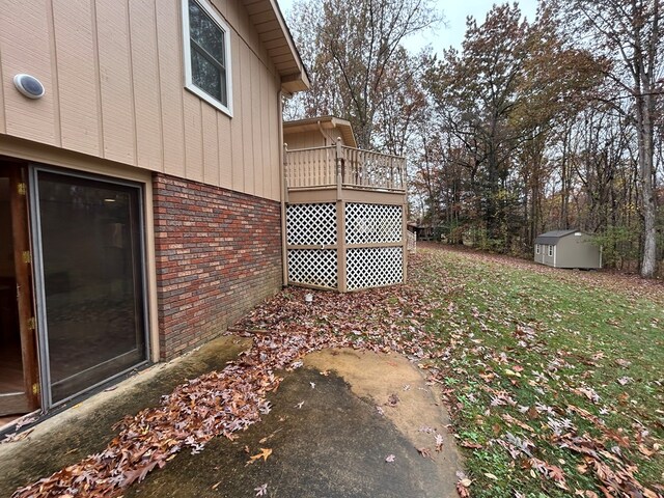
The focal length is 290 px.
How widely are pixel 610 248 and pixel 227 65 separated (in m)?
21.0

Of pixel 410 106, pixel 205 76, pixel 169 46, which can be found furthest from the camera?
pixel 410 106

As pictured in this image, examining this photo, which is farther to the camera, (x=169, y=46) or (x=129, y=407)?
(x=169, y=46)

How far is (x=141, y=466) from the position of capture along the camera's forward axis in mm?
2172

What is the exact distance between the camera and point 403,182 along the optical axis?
27.2ft

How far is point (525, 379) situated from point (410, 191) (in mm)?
27584

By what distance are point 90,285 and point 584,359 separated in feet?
22.6

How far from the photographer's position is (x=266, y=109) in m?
6.59

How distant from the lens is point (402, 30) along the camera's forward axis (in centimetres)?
1380

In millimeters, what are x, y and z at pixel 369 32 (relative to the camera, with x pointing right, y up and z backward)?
(1860, 10627, -14102)

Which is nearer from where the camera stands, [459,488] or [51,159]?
[459,488]

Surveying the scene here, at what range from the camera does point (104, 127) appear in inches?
119

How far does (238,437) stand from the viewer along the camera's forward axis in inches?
100.0

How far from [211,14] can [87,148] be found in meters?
3.50

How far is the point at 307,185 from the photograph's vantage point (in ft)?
24.4

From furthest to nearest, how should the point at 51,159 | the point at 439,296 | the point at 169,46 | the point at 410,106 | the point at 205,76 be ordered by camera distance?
the point at 410,106 → the point at 439,296 → the point at 205,76 → the point at 169,46 → the point at 51,159

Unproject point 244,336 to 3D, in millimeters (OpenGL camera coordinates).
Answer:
(-1478, -1478, -4840)

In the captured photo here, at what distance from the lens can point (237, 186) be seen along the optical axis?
5.34 m

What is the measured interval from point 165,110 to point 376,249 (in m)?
5.63

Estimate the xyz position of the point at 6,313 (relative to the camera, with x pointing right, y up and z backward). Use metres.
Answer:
(-4.13, -0.82, -3.64)

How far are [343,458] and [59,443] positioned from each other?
7.81 ft

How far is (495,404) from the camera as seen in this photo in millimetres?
3246
